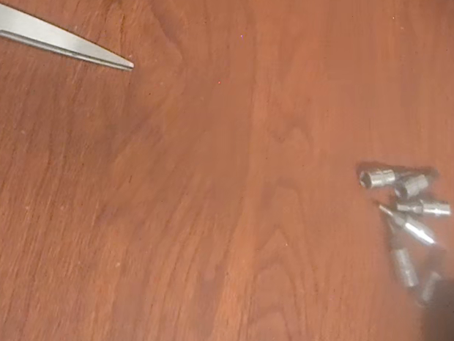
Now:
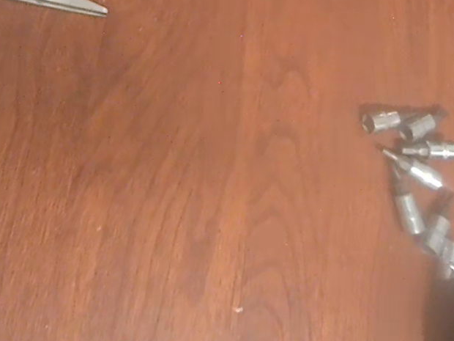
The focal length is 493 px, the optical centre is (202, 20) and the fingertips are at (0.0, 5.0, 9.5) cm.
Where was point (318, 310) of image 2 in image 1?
out of view
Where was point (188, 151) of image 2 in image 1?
[201, 196]
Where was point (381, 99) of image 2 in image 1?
[377, 158]
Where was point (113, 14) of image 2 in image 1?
[138, 68]
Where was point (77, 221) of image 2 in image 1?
[99, 256]
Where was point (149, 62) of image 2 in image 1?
[168, 113]
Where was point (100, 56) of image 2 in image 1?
[125, 105]
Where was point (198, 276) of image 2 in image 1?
[207, 316]
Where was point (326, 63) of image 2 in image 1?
[327, 122]
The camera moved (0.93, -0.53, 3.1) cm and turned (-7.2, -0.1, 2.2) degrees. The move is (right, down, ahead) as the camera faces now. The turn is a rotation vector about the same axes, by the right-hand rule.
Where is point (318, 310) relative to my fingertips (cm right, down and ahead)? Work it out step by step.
Match in image 1: out of view, so can't triangulate
Depth by eye ≈ 23.3 cm
Right of the camera ≈ 5.5 cm
Down from the camera ≈ 12.8 cm
Offset = (right, down, depth) − fingertips = (5.5, 12.8, 23.3) − (0.0, 5.0, 9.5) = (5.5, 7.8, 13.8) cm
Is that point where the fingertips would close? no
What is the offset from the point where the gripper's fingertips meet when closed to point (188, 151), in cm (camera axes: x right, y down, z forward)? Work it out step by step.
Match in image 1: (201, 196)
Lens distortion: small, but non-square pixels can throw off triangulation
Depth by eye ≈ 23.6 cm
Right of the camera ≈ -0.7 cm
Down from the camera ≈ 5.8 cm
Offset = (right, down, depth) − fingertips = (-0.7, 5.8, 23.6) − (0.0, 5.0, 9.5) = (-0.7, 0.8, 14.1) cm
Is that point where the fingertips would close? no
